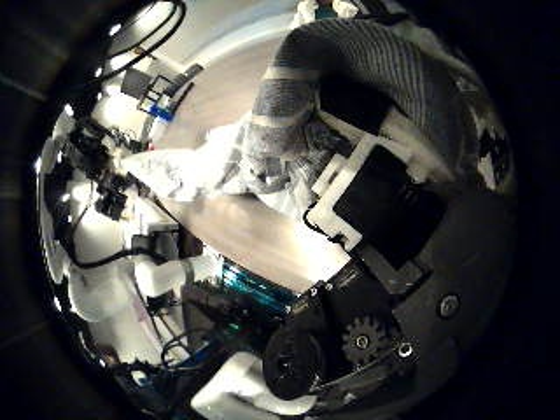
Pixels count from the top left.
[request] Find the depth of the point at (270, 223).
[reply] 33.8cm
[request] Say the depth of the point at (254, 91).
[reply] 41.2cm
[request] please estimate depth for the point at (230, 111)
[reply] 45.3cm
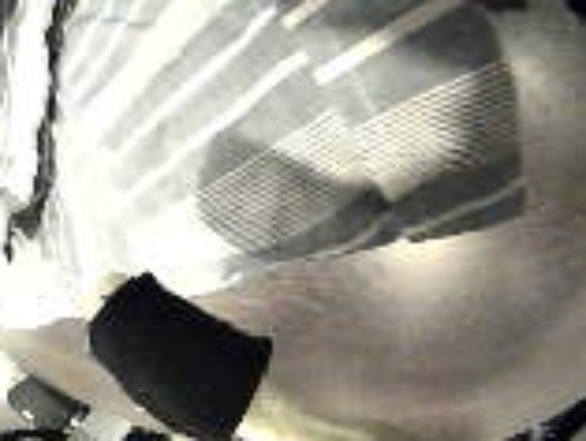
[request] Find the depth of the point at (375, 95).
[reply] 6.0cm
[request] Say the depth of the point at (1, 57).
[reply] 8.3cm
[request] please estimate depth for the point at (125, 416)
[reply] 33.1cm
